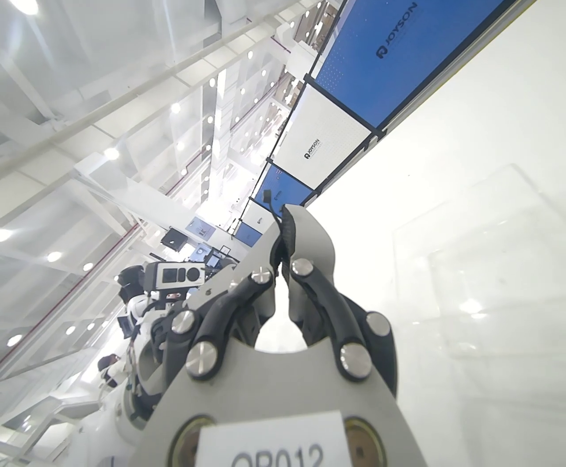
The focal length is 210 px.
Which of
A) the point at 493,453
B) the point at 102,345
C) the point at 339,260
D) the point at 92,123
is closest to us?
the point at 493,453

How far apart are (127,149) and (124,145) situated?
116 millimetres

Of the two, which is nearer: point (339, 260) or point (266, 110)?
point (339, 260)

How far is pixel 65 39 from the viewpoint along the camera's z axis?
3.484 meters

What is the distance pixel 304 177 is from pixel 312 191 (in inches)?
10.68

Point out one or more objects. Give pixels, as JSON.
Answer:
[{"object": "thin black plastic zip tie", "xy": [267, 195]}]

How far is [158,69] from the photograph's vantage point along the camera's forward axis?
514.9 cm

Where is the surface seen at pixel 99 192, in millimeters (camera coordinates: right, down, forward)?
(-4606, -757, 4822)

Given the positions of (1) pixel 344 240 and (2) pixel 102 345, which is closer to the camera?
(1) pixel 344 240

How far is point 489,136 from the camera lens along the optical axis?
0.216 metres

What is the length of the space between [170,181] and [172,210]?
2243 millimetres

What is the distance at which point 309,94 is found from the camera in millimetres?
2207

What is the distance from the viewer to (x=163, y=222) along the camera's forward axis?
16.633ft

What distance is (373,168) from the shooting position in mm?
430

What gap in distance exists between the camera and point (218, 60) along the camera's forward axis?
571.4 cm

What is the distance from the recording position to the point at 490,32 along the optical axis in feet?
4.715

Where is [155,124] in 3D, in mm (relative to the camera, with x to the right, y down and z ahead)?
(-3670, -2766, 5506)

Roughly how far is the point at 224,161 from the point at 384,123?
6.261m
